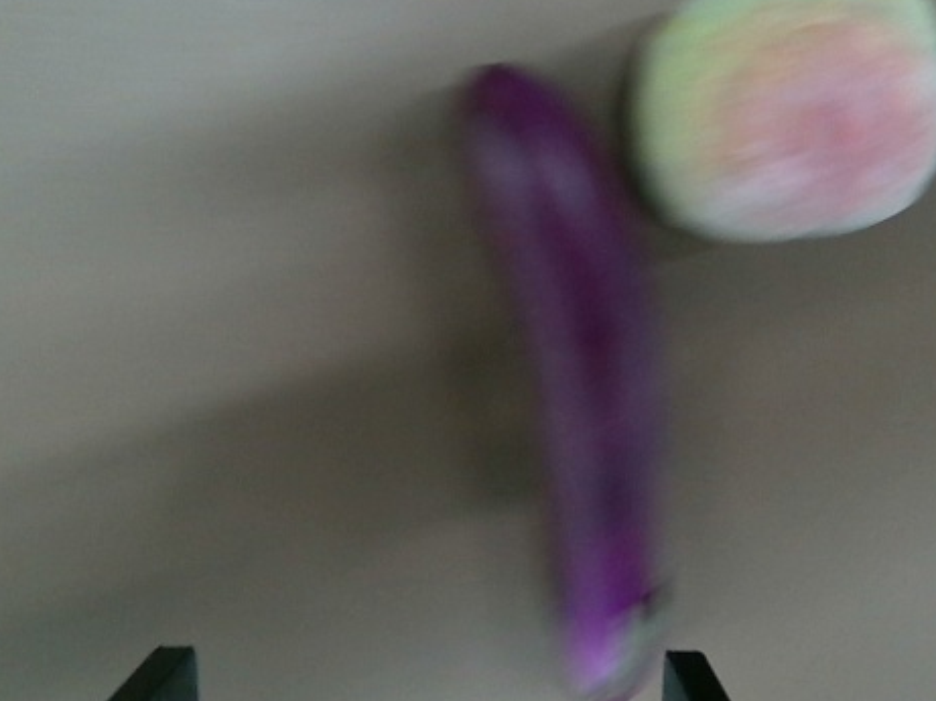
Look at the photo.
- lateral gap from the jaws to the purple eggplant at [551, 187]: Right: 1.1 inches
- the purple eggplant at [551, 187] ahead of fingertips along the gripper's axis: 2.2 inches
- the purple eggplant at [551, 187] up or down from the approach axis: Up
